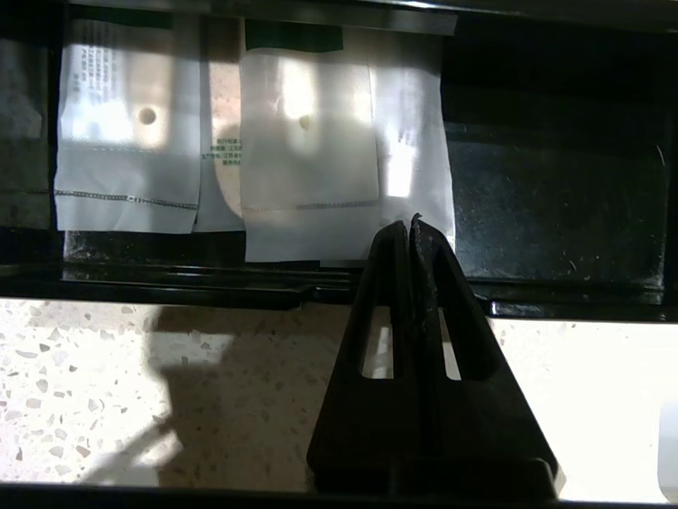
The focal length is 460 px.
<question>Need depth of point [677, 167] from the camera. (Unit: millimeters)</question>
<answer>148 mm</answer>
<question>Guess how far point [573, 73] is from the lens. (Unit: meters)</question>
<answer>0.131 m</answer>
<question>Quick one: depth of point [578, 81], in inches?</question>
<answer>5.4 in</answer>
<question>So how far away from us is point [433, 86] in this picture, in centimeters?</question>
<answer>13.2 cm</answer>
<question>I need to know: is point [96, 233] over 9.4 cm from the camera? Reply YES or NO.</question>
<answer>YES</answer>
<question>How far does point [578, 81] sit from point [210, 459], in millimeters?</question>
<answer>172 mm</answer>
